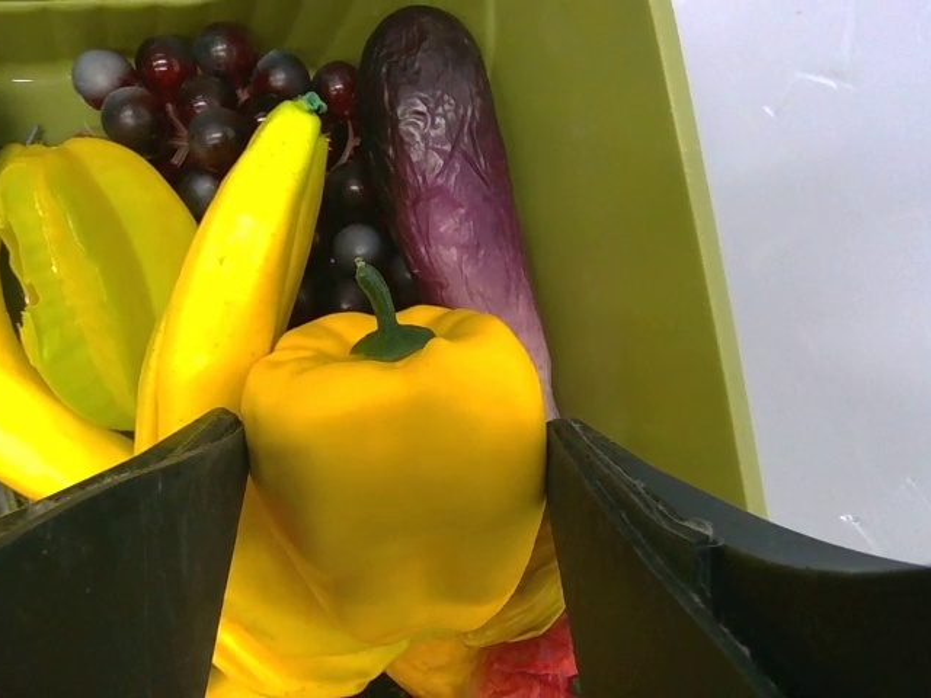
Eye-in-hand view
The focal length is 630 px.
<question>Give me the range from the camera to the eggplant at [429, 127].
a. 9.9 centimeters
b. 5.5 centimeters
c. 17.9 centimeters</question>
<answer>c</answer>
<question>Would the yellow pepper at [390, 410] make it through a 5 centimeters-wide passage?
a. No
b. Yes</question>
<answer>a</answer>
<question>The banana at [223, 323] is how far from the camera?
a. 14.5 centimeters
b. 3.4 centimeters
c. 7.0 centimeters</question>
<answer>a</answer>
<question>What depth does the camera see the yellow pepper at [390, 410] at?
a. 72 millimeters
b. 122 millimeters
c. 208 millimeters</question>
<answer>b</answer>
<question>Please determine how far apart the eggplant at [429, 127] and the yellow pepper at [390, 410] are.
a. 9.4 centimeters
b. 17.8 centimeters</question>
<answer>a</answer>
